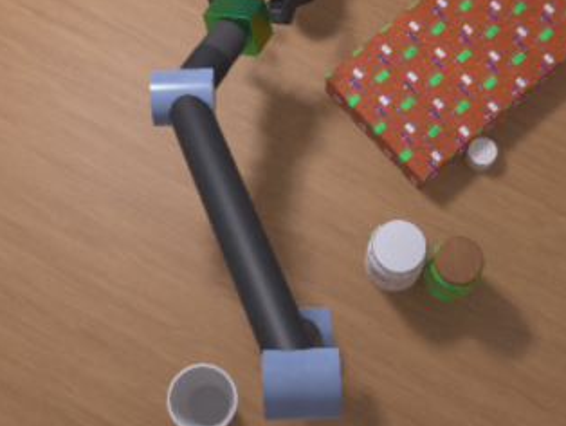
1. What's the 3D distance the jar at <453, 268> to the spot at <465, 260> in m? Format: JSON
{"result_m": 0.02}
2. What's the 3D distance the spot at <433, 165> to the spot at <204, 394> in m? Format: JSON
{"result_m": 0.42}
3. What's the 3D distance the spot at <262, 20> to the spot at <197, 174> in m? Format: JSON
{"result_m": 0.26}
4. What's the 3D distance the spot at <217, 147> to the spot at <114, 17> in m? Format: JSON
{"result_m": 0.46}
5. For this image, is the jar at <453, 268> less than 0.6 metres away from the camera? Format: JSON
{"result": false}
